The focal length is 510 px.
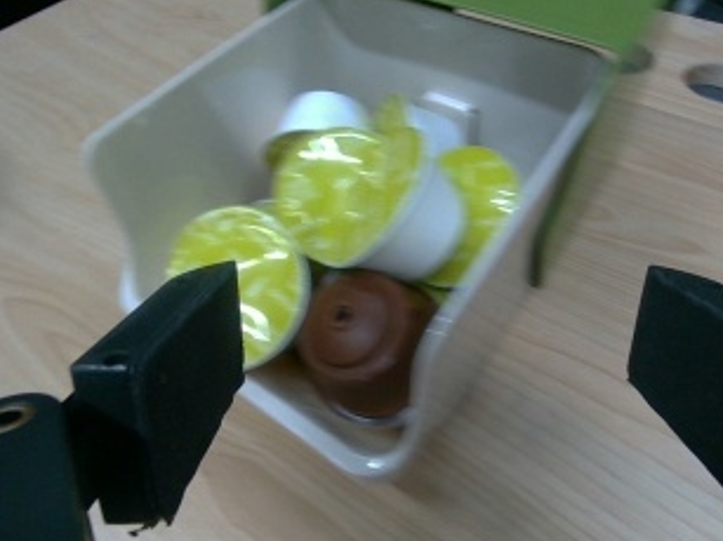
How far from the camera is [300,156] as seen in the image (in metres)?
0.193

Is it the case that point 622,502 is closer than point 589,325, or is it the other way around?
point 622,502

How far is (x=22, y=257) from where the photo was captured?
298mm

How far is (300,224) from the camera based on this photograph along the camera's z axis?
0.192 metres

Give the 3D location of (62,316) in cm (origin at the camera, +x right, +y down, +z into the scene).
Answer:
(-15.4, 2.4, 27.0)

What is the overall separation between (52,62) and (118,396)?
1.528 ft

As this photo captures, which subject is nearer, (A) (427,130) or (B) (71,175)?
(A) (427,130)

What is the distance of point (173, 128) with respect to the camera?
195 millimetres

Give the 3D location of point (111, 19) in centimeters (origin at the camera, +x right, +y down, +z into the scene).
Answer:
(-22.2, -22.4, 46.5)

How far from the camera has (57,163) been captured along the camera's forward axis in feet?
1.137

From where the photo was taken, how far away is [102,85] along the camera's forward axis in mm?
400

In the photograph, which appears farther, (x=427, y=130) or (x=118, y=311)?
(x=118, y=311)

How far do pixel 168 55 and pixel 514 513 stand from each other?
412 mm

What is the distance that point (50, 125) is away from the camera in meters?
0.374

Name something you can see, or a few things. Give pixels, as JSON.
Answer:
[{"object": "box", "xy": [382, 452]}]

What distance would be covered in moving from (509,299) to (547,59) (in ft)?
0.305

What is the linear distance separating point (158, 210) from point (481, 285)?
0.451 ft

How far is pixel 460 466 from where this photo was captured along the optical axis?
207mm
